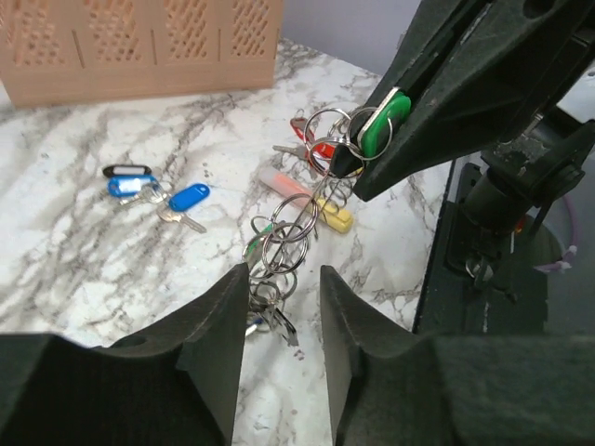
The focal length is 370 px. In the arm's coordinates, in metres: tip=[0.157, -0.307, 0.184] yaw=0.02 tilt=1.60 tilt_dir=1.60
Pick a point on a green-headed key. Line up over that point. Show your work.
Green-headed key: at (384, 119)
Spot straight below the gripper: (253, 399)
Offset right in the image ≈ 0.025 m
Offset up in the image ≈ 0.026 m
Image right, in the arm's axes = (cos(yaw), sin(yaw)) = (cos(0.02), sin(0.02)) = (1.000, 0.020)
Image up, in the arm's axes = (-sin(yaw), cos(yaw)) = (-0.020, 1.000)
Move = offset right · image right + offset up · image up = 0.025 · (1.000, 0.020) + 0.026 · (-0.020, 1.000) = (0.024, 0.026) m
Goal = tip + move = (0.157, -0.307) + (0.024, 0.026) = (0.181, -0.281) m
Distance to move = √(0.024² + 0.026²) = 0.035 m
Lined up before moving (within 0.02 m)? 0.035 ≥ 0.02, so no
